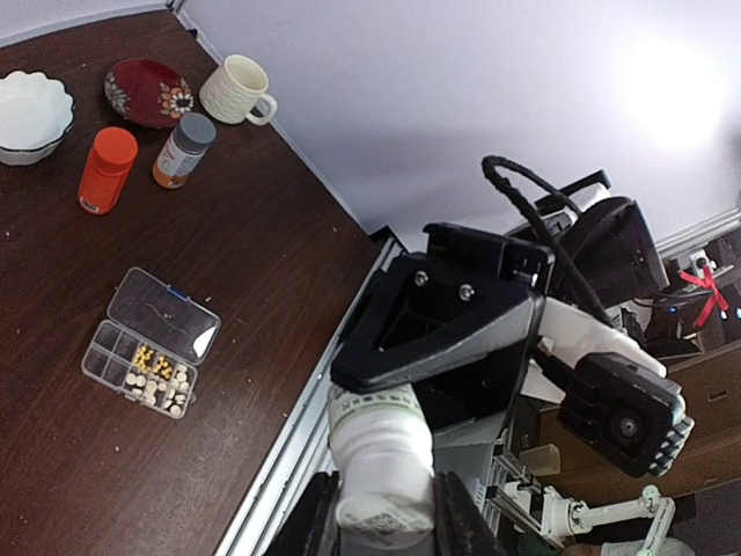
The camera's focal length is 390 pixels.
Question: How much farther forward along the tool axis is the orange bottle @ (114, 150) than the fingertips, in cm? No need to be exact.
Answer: 29 centimetres or so.

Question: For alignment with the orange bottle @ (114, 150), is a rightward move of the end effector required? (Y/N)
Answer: N.

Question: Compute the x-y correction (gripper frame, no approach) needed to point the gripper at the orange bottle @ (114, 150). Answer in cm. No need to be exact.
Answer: It's 28 centimetres left and 9 centimetres up in the gripper's frame.

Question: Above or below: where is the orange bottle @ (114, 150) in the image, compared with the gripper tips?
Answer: The orange bottle @ (114, 150) appears above the gripper tips in the image.

